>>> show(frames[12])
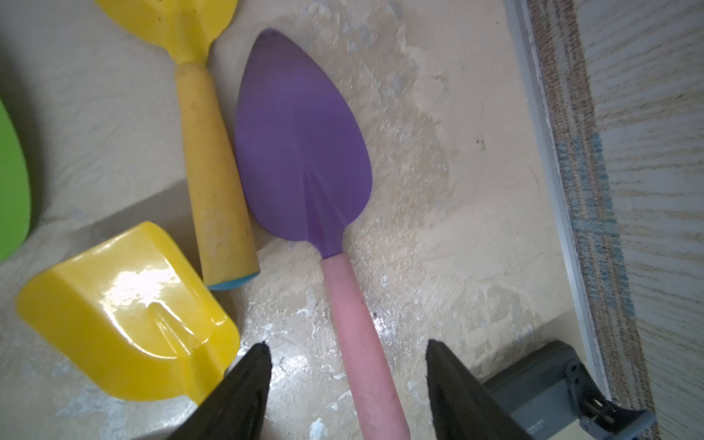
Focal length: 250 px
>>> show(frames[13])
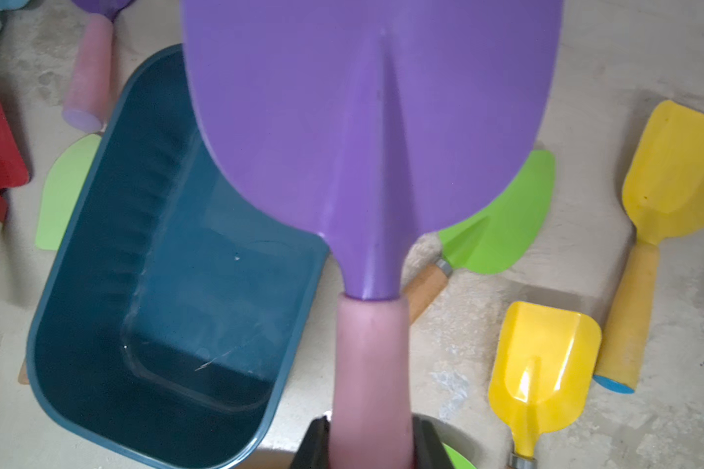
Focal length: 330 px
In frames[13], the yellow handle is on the right.
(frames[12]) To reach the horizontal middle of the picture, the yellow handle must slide right.
